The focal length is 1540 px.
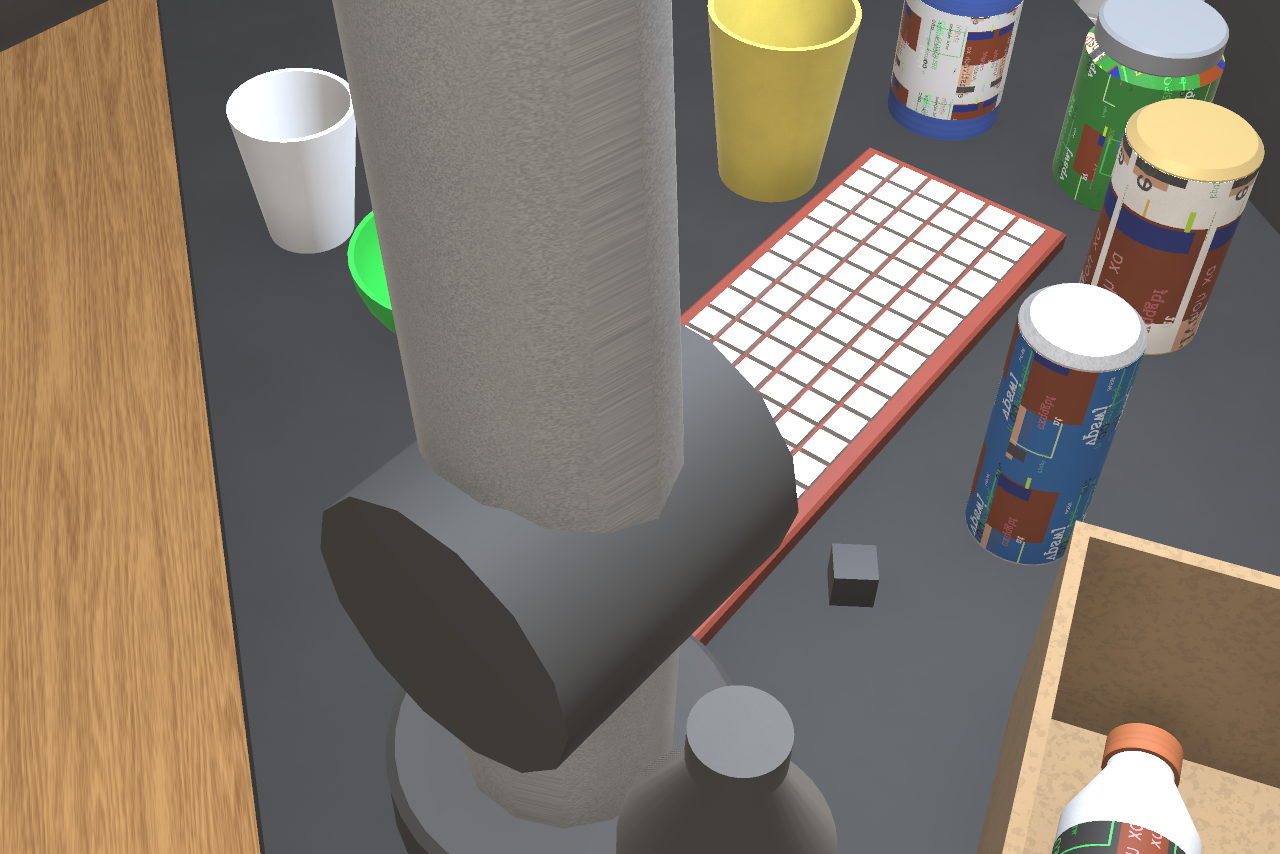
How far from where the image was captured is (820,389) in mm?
771

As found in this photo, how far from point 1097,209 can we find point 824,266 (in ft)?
0.586

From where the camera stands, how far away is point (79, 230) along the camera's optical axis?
2.331 metres

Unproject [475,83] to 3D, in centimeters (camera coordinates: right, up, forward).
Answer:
(-3.8, 7.9, 35.4)

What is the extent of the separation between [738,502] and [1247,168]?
0.380 m

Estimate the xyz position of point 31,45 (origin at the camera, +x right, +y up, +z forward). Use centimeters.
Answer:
(-105.5, 66.1, 267.1)

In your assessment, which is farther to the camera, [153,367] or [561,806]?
[153,367]

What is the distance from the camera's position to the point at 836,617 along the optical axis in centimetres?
69.4

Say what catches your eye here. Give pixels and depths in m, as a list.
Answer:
- can [1173,213]: 0.747 m

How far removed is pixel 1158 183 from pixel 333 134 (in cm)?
41.5

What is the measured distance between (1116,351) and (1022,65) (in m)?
0.438

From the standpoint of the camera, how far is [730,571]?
506 millimetres

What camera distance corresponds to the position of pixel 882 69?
99.9 centimetres

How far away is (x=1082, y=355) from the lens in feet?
2.039

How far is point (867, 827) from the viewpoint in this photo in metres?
0.622

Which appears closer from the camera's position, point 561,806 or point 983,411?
point 561,806

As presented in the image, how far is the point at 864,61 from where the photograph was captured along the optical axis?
39.56 inches

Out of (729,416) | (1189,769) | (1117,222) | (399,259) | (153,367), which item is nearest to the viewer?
(399,259)
